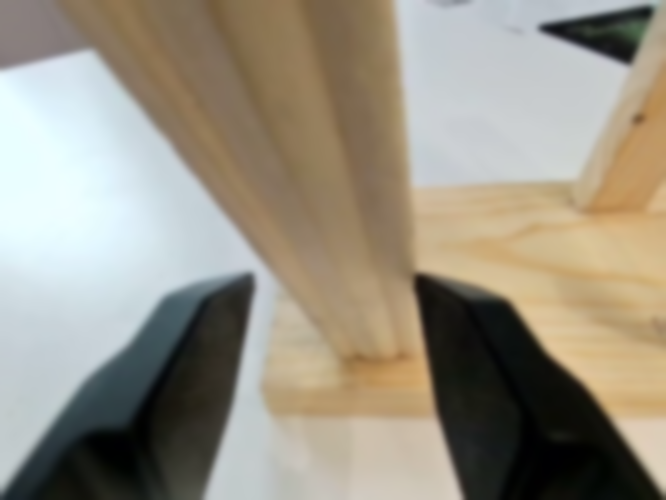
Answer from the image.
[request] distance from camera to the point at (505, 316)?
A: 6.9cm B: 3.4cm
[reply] A
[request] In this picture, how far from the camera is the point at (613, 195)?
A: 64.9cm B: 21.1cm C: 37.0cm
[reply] B
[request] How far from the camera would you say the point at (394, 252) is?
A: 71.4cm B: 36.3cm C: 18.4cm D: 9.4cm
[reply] D
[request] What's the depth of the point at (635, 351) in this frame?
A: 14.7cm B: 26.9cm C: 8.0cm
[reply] A
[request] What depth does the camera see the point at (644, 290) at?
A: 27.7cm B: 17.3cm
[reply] B
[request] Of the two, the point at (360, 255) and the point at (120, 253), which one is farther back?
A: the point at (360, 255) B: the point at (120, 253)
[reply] B
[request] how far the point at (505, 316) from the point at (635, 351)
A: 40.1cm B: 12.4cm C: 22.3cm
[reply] B
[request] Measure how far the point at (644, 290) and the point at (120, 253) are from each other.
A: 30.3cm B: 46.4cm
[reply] A
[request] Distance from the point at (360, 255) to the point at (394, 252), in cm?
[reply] 1.0cm
